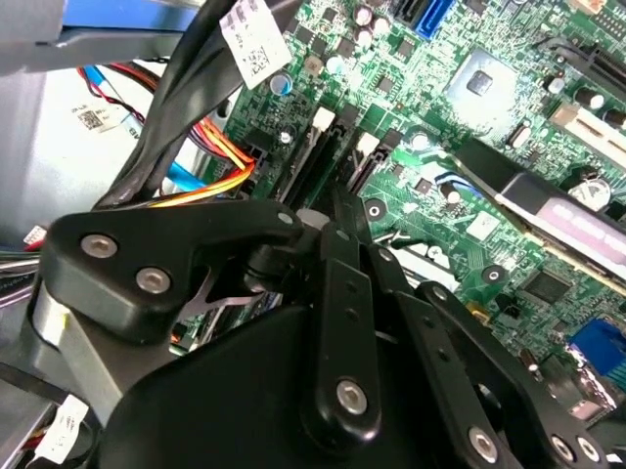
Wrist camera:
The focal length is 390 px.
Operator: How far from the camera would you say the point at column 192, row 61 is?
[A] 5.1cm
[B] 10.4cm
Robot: B
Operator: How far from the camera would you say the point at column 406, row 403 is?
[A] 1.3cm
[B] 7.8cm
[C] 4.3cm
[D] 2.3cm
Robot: B
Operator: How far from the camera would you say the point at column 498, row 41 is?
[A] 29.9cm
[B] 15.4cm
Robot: B
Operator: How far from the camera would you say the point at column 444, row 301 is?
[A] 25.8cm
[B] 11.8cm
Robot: B
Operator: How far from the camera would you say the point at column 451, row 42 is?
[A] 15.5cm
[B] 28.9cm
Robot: A
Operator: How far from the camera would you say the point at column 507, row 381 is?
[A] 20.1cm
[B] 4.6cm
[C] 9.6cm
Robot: C
